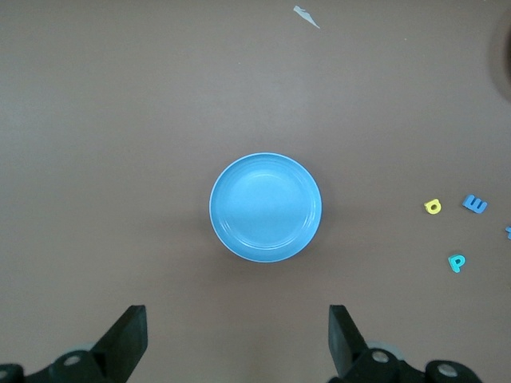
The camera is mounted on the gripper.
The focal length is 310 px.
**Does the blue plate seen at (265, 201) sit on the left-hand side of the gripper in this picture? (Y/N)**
N.

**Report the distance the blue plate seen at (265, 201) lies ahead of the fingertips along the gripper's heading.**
0.400 m.

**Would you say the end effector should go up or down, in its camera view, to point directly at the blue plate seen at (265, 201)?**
Up.

